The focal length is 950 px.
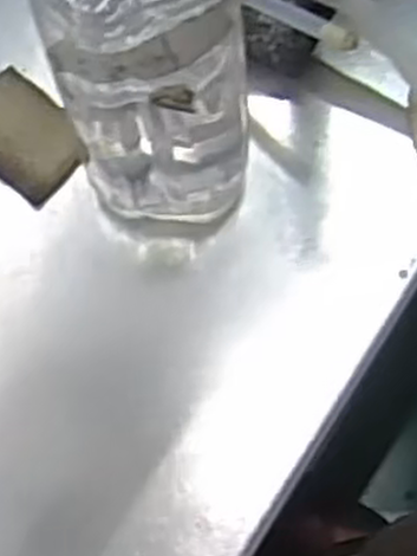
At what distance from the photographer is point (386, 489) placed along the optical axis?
1124mm

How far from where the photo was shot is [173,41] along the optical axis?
0.922 feet

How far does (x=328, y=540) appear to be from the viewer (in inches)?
30.53

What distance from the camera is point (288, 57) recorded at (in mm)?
407

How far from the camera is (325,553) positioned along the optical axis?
30.52 inches

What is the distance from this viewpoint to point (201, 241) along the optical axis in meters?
0.39

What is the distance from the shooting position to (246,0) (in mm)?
379
